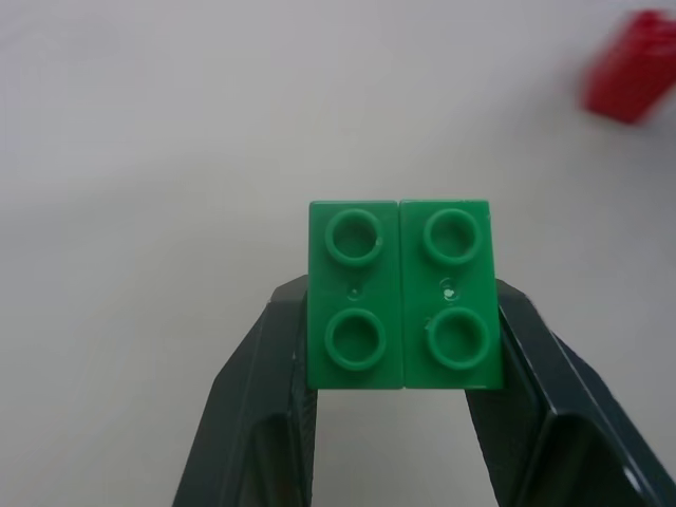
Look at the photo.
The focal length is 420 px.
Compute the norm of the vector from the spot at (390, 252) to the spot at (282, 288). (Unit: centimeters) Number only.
2.4

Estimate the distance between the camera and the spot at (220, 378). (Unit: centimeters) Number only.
6.4

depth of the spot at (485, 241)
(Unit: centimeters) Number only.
7.5

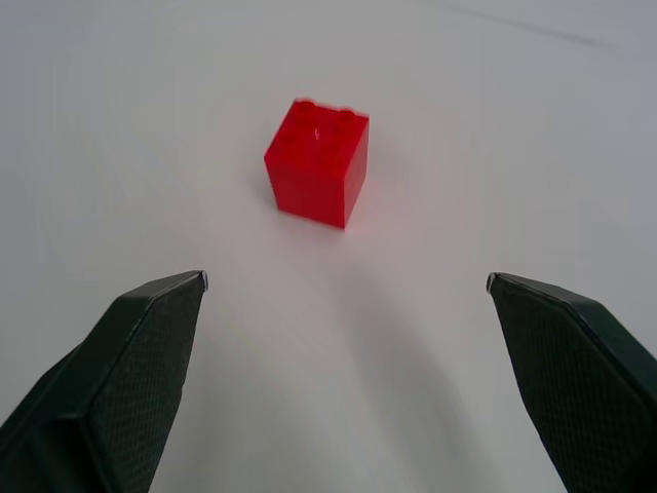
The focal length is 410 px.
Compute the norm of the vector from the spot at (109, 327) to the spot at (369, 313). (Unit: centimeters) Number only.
9.7

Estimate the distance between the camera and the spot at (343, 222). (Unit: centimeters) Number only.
16.3

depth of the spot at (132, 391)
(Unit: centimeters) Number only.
6.3

